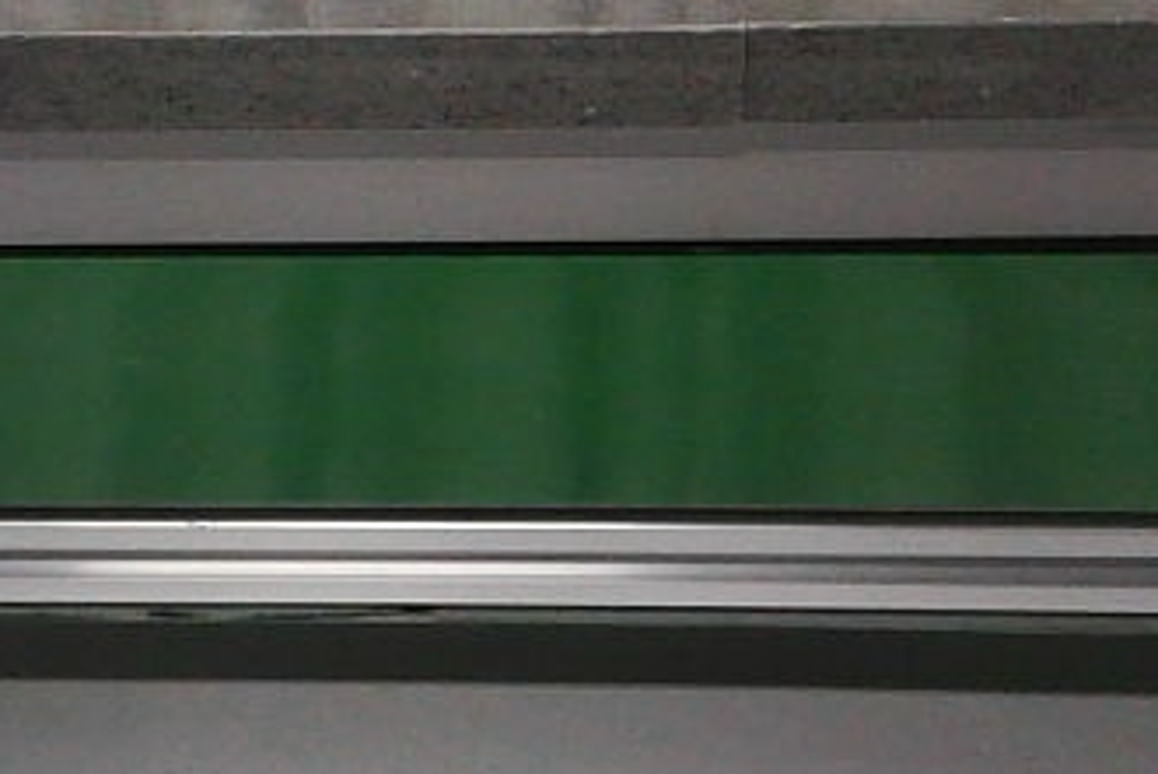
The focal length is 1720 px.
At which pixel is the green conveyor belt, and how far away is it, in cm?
(886, 383), 40.6 cm
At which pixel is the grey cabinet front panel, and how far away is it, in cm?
(355, 183), 69.2 cm
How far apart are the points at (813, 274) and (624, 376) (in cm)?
8.3
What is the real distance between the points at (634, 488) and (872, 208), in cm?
35.5
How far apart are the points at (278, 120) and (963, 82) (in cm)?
26.1
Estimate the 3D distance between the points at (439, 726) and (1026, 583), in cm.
13.6
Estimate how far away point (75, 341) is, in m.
0.433
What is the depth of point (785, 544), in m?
0.356
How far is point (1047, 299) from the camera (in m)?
0.454
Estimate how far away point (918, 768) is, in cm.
38.4
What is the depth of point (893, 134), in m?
0.671
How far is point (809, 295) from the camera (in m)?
0.457
